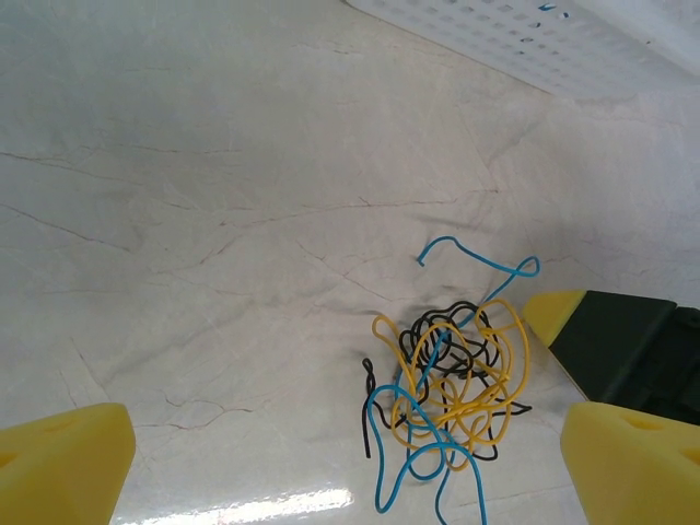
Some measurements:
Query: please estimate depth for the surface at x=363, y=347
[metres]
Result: 0.215
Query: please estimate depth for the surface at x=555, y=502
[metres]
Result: 0.276
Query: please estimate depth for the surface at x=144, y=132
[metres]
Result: 0.172
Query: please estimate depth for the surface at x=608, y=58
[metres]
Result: 0.218
